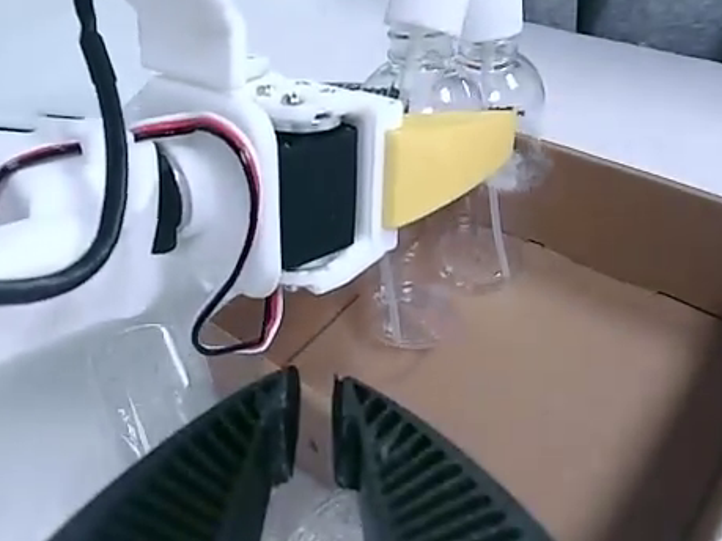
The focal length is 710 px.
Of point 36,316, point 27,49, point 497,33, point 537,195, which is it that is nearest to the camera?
point 36,316

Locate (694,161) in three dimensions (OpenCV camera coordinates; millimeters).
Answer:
(181, -59, 391)

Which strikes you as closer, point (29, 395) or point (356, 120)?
point (356, 120)

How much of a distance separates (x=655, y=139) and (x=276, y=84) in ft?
1.02

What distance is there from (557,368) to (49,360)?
0.717ft

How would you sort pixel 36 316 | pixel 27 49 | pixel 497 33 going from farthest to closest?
1. pixel 27 49
2. pixel 497 33
3. pixel 36 316

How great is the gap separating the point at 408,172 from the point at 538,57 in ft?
1.18

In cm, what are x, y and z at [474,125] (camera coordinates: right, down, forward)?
(3.0, -3.9, 19.2)

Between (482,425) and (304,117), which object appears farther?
(482,425)

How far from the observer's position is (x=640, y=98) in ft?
1.46

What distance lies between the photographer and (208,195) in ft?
0.52

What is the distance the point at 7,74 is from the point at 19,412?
13.08 inches

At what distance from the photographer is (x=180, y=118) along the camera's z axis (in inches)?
6.10

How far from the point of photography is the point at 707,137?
16.03 inches

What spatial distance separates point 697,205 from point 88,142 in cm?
21.6

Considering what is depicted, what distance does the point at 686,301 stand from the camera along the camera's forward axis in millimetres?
300

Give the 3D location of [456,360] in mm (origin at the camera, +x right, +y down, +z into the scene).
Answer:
(40, 38, 294)

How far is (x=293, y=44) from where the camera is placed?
1.765 feet

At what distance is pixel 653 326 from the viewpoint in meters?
0.30

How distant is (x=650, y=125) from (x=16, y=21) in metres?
0.51

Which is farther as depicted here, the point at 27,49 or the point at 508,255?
the point at 27,49

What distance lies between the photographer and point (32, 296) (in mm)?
115

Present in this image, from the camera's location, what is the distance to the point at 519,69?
25.7 cm
